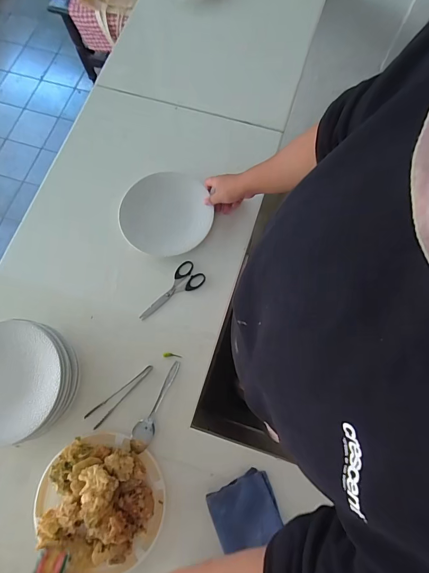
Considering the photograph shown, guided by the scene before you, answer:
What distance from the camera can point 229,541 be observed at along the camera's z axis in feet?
1.838

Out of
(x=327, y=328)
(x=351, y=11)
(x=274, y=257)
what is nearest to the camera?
(x=327, y=328)

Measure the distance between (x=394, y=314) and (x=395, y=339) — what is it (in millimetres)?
15

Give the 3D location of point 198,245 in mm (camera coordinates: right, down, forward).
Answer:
(-35, -89, 733)

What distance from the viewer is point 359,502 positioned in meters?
0.219

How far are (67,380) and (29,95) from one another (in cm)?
220.4

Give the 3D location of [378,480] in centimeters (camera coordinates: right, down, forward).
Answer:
(10.2, 12.1, 21.0)

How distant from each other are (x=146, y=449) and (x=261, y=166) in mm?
540

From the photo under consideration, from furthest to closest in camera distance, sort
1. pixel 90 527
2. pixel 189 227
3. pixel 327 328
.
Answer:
pixel 189 227, pixel 90 527, pixel 327 328

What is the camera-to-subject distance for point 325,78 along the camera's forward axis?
1234 mm

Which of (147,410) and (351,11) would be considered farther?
(351,11)

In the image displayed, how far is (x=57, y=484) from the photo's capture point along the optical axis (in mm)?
575

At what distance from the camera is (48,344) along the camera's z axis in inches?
23.52

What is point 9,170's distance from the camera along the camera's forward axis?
1.873 meters

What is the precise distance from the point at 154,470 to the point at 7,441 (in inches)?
9.76

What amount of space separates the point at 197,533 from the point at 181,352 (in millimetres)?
333

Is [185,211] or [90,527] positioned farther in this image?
[185,211]

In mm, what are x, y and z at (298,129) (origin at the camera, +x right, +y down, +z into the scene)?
(341, -632, 1362)

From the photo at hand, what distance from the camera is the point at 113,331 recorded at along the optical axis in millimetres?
684

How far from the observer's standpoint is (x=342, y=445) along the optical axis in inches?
9.36

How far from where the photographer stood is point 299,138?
509 mm

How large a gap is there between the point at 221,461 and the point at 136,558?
20.3 cm

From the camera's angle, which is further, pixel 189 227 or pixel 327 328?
pixel 189 227
